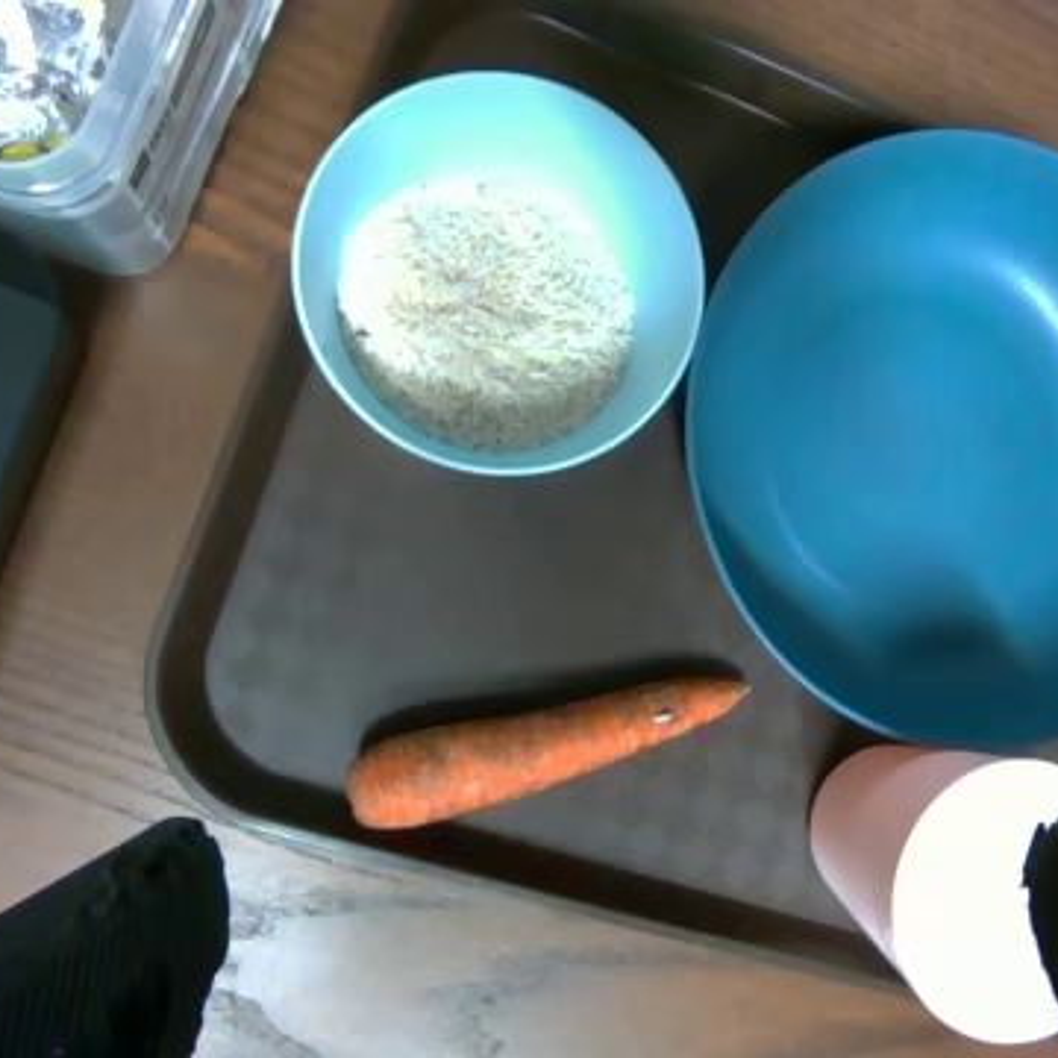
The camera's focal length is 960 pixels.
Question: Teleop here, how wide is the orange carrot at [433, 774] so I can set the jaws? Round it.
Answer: 1 inch

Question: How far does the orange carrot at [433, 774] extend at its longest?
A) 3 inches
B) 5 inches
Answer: B) 5 inches

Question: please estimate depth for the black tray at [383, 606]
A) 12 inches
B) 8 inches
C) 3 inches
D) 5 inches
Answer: A) 12 inches

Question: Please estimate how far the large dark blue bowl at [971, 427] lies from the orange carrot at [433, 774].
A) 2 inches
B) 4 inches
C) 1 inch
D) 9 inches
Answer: D) 9 inches

